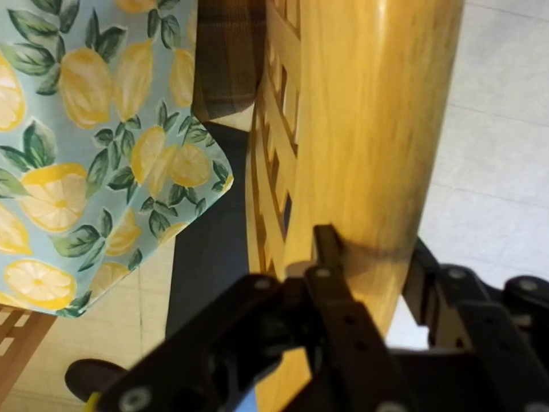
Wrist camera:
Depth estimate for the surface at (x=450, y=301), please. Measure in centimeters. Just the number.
11.1
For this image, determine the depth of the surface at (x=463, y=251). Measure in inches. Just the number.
51.9
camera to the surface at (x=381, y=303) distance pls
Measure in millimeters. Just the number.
153
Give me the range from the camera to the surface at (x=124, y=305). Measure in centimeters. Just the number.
171.2
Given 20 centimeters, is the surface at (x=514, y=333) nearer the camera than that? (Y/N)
Y
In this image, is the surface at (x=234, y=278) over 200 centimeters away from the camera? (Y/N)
N
